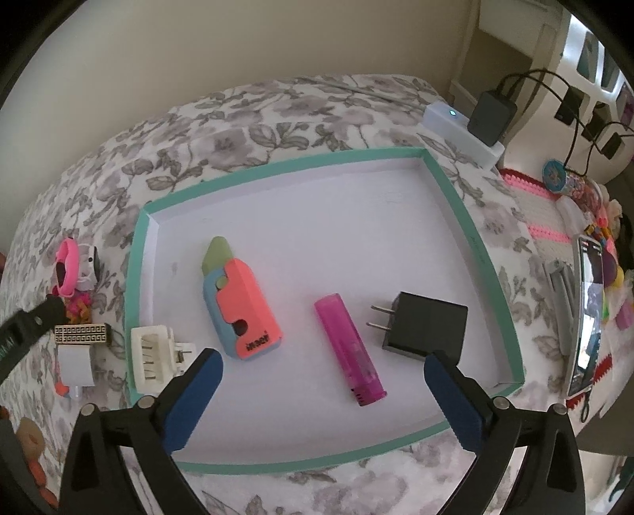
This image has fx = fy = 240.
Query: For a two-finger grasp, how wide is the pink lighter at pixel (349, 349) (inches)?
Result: About 0.8 in.
